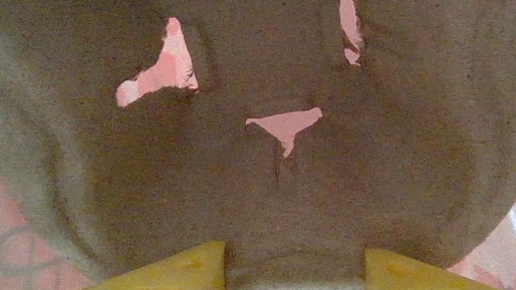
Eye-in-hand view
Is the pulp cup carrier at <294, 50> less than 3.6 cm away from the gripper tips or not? No
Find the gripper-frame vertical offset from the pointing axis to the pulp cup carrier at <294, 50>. 3.6 cm up
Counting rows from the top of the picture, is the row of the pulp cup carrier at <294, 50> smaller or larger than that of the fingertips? Smaller
